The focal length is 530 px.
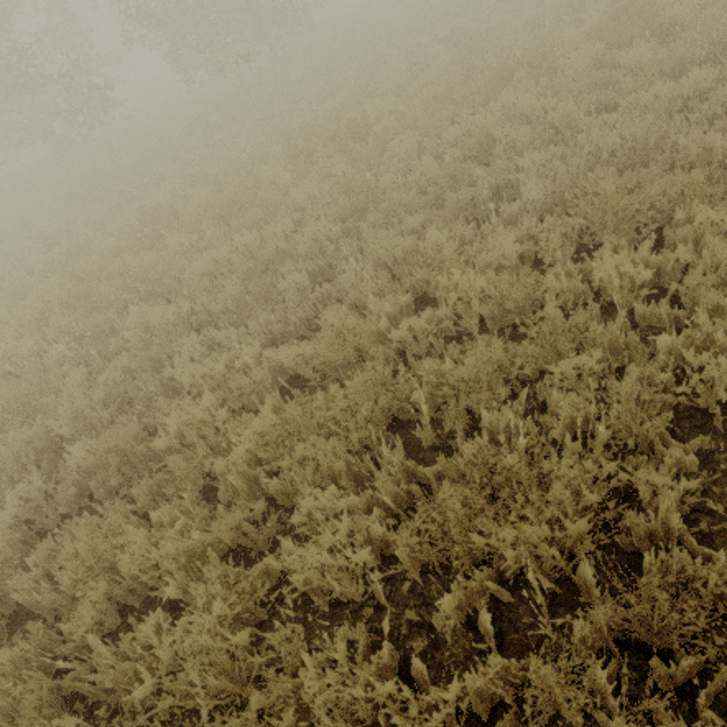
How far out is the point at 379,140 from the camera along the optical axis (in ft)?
30.3

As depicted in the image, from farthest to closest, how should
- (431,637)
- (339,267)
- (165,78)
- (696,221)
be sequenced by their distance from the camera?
(165,78) > (339,267) > (696,221) > (431,637)

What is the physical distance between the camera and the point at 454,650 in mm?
3116

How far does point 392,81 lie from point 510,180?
6.79 m

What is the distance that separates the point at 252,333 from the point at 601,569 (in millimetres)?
4423

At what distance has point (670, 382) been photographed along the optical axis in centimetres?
358

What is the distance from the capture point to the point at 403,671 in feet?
10.4

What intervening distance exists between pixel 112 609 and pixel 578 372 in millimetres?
3961

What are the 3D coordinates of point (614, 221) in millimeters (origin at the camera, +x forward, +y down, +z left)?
(4992, -1430, -2514)

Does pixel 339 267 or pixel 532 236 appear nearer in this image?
pixel 532 236

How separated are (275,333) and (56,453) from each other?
278 centimetres

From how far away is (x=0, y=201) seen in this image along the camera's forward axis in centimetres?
1950

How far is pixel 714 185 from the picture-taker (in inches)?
196

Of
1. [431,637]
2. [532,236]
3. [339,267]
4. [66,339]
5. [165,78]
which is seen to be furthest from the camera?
[165,78]

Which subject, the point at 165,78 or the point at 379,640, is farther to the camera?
the point at 165,78

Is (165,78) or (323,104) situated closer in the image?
(323,104)

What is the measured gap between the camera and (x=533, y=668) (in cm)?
246

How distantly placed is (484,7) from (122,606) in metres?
18.2

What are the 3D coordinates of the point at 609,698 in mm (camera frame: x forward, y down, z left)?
(2493, 1583, -1177)

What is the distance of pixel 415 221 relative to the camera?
21.5 feet

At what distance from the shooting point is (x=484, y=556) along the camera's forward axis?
3.45 metres

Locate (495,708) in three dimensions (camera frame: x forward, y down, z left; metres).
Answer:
(2.83, 1.81, -0.71)

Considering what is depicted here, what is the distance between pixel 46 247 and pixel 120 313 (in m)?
5.86
